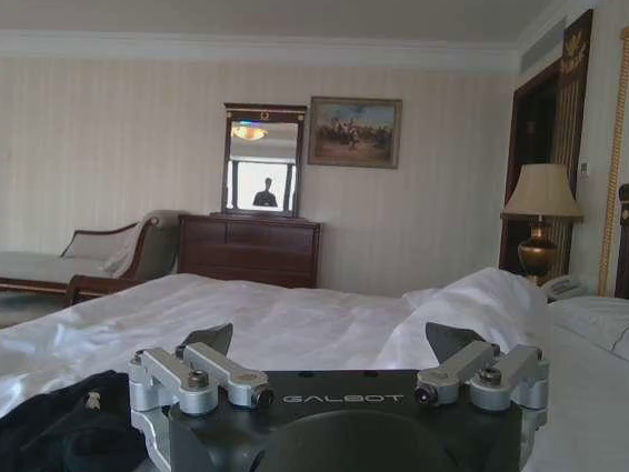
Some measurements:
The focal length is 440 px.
**Question:** So is the point at x=355, y=279 further from the camera than 300 centimetres, would you say? True or false?
**Answer:** true

**Question:** Find the depth of the point at x=41, y=353. Round it. Spell it out.
**Answer:** ninety-nine centimetres

**Question:** What distance separates the point at x=208, y=207 from the camera? Round it. Spell it out.
**Answer:** three hundred ninety-six centimetres

**Question:** In this picture, how far from the camera is the point at x=105, y=66? Round it. Spell it out.
**Answer:** three hundred ninety-eight centimetres

